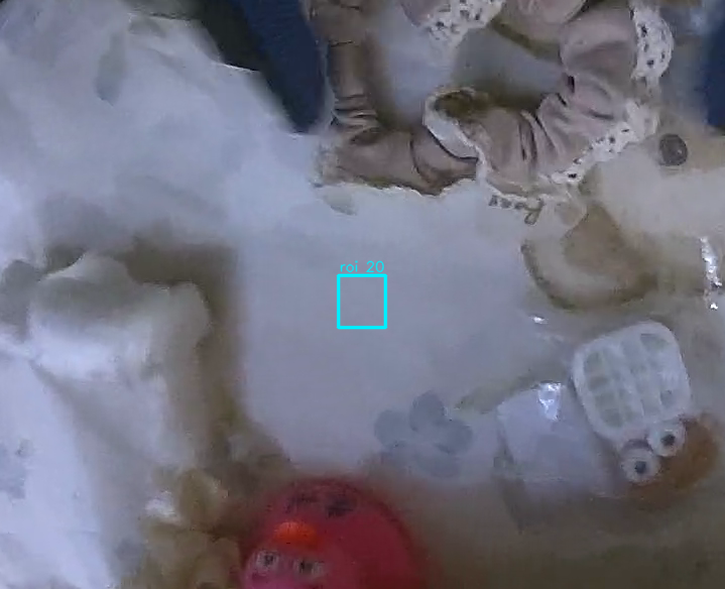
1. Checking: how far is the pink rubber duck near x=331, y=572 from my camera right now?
about 128 millimetres
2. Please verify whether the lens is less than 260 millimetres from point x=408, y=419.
yes
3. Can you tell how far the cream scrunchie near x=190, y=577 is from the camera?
about 134 millimetres
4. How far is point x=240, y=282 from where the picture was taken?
about 151 millimetres
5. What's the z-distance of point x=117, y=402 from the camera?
about 172 millimetres
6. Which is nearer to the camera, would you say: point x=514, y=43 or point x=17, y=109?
point x=514, y=43
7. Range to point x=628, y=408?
about 116 millimetres
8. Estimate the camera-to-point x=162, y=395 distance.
about 145 millimetres
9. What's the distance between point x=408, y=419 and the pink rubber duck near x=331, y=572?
about 40 millimetres
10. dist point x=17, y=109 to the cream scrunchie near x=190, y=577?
about 142 millimetres
